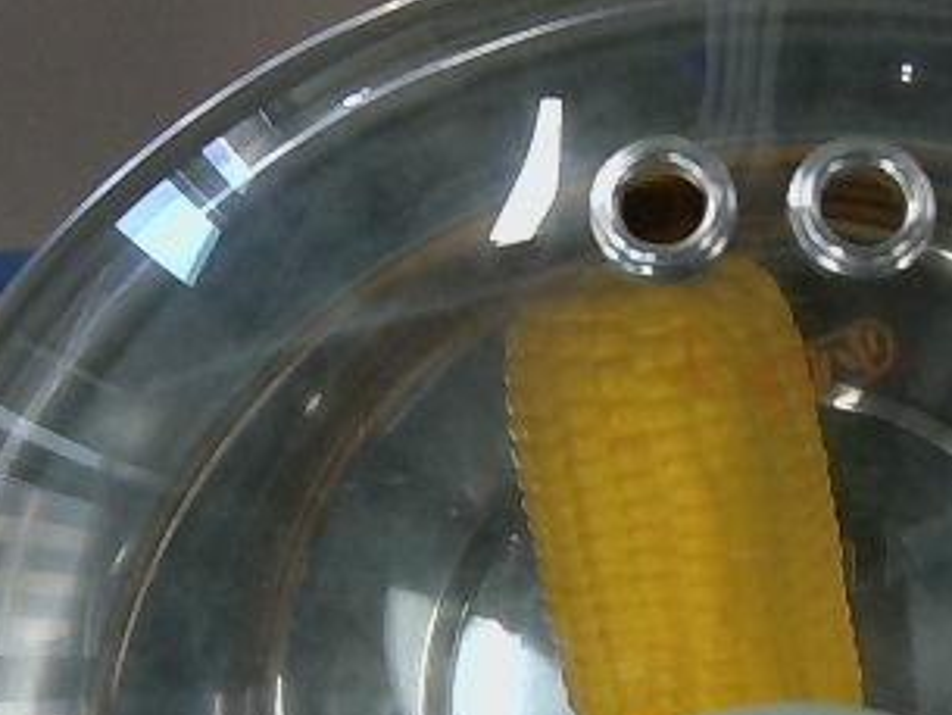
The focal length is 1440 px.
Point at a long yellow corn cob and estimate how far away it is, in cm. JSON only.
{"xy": [672, 469], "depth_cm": 22.5}
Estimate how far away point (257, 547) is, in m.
0.22
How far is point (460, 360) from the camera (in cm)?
22.6
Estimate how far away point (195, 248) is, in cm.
18.0
